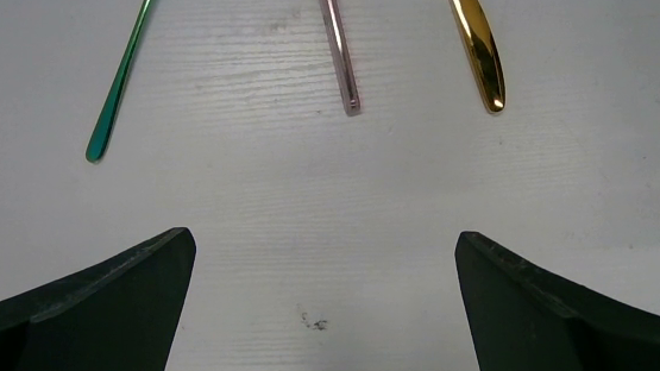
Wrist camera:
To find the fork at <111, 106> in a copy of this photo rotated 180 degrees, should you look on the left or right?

Right

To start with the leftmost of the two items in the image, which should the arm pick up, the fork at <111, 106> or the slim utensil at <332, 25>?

The fork

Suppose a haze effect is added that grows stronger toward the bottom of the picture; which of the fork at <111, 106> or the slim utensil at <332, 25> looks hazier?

The fork

